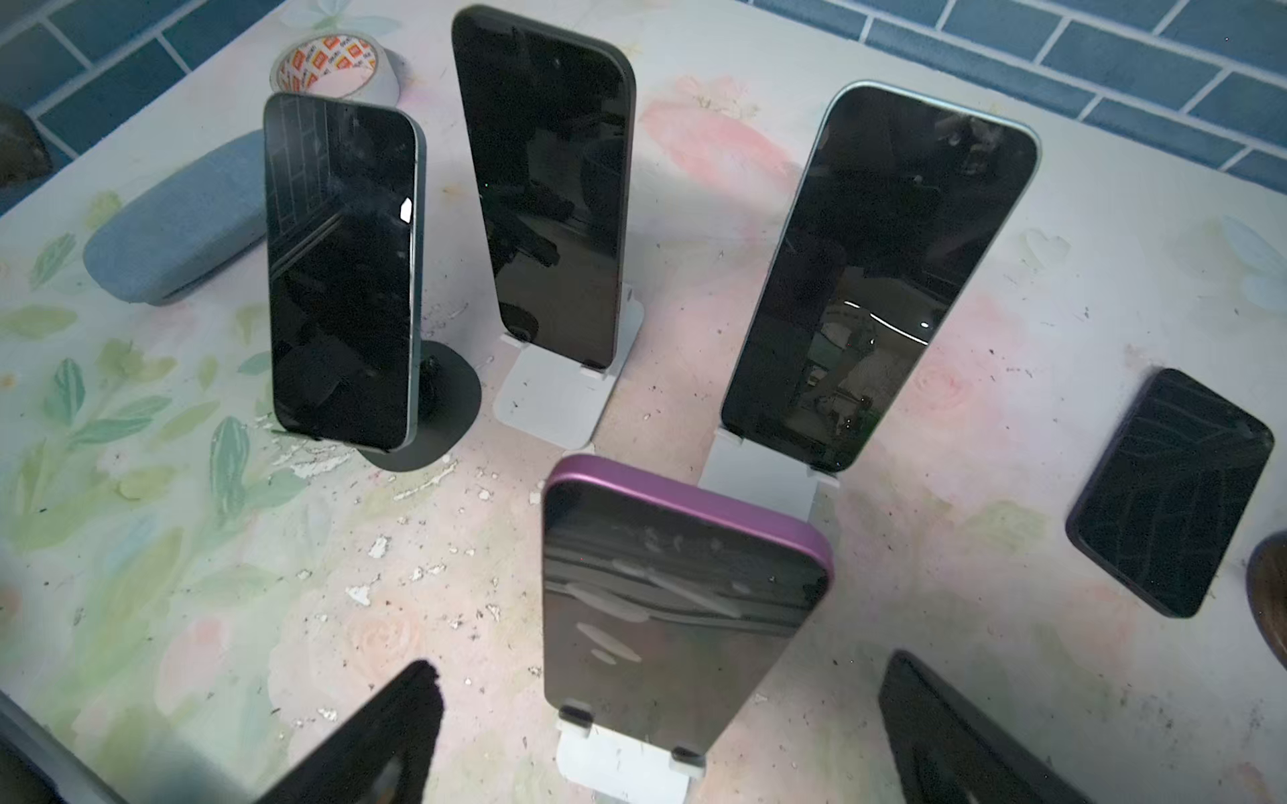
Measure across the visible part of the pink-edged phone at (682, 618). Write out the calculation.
Actual size ≈ 6.8 cm
Endpoints: (543, 575), (782, 650)
Size in the image = √((782 − 543)² + (650 − 575)²) = 250 px
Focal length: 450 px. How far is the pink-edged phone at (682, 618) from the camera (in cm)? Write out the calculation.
Distance = focal length × actual size / size in the image = 450 × 6.8 / 250 = 12.2 cm
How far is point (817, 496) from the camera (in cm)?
28.0
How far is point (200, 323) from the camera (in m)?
0.315
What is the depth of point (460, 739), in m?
0.232
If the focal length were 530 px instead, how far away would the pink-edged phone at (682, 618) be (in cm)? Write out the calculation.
Distance = focal length × actual size / size in the image = 530 × 6.8 / 250 = 14.4 cm
